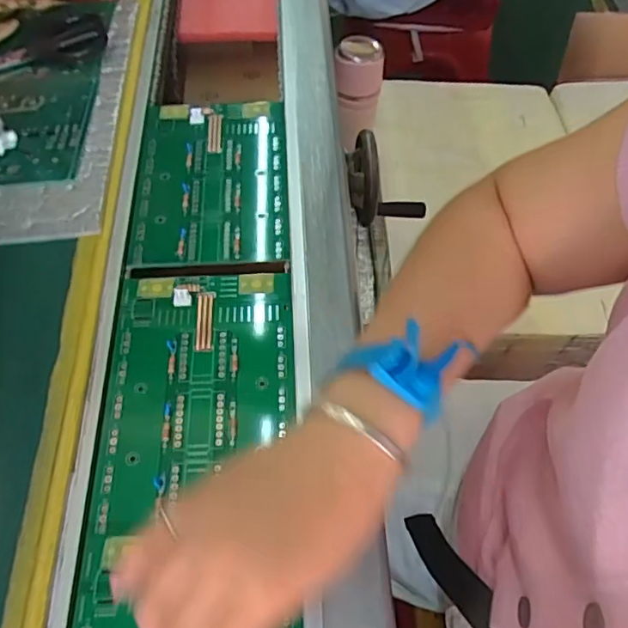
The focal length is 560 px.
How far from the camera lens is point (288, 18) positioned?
55.2 cm

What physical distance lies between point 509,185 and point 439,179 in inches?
17.53

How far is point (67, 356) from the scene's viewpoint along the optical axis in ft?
1.186

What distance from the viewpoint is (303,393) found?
1.195ft

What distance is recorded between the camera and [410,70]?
119.4 cm

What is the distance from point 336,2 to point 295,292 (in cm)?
82.1

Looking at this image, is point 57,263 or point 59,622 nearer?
point 59,622

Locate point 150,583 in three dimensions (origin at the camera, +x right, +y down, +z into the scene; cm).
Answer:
(-7.0, 11.5, 23.8)

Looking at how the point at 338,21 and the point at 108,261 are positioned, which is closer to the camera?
the point at 108,261

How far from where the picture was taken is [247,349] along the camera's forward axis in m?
0.382

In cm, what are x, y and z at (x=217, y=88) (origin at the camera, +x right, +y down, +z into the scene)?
(-11.6, -27.1, 67.2)

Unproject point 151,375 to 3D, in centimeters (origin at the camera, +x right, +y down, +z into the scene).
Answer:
(-10.8, 4.1, 37.2)

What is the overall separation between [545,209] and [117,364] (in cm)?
28.5

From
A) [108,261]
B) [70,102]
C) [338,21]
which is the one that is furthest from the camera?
[338,21]

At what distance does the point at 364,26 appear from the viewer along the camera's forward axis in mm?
1072

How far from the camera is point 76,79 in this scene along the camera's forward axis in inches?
19.64

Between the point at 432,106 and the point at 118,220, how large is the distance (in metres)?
0.565

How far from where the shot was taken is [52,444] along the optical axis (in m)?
0.336

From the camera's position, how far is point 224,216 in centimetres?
44.5

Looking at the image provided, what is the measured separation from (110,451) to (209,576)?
15.0 centimetres

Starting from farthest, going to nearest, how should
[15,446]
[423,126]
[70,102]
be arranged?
[423,126]
[70,102]
[15,446]

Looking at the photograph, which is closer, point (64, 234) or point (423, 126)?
point (64, 234)

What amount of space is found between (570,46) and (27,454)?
3.852 ft
